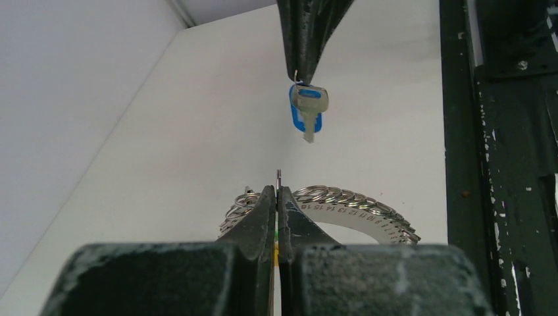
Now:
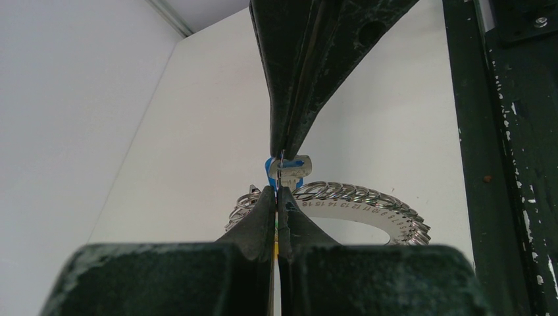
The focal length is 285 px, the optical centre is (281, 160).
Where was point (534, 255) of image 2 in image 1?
[500, 261]
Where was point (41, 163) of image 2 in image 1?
[20, 127]
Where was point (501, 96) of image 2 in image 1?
[484, 123]
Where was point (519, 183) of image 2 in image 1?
[493, 199]
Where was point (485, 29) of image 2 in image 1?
[475, 65]
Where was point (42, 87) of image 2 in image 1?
[34, 49]
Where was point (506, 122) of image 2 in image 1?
[486, 146]
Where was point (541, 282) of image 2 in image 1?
[504, 285]
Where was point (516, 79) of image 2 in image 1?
[498, 110]
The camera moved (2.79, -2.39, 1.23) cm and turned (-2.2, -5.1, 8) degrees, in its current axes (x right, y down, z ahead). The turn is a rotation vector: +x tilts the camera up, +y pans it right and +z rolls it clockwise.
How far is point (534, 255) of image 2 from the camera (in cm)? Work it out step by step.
Same point in image 1: (500, 261)
Lens distortion: small
With the camera's turn undone = (500, 261) rotated by (2.2, 5.1, -8) degrees = (553, 221)
Shift in y = 221 - 255 = -34 px
Pixels from centre = 221 - 160 = 61 px
Depth = (focal length * move down - pixels from centre * move ahead) / shift = (285 * (-2.39) - 61 * 1.23) / (-34) = (-681.15 - 75.03) / (-34) = -756.18 / (-34) = 22.2 cm
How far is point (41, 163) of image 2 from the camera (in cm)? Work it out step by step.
Same point in image 1: (20, 127)
Lens distortion: small
With the camera's turn undone = (20, 127) rotated by (2.2, 5.1, -8) degrees = (60, 151)
Shift in x = 60 - 41 = 19 px
Pixels from centre = 60 - 281 = -221 px
Depth = (focal length * move right - pixels from centre * move ahead) / shift = (285 * 2.79 - (-221) * 1.23) / 19 = (795.15 - (-271.83)) / 19 = 1066.98 / 19 = 56.2 cm
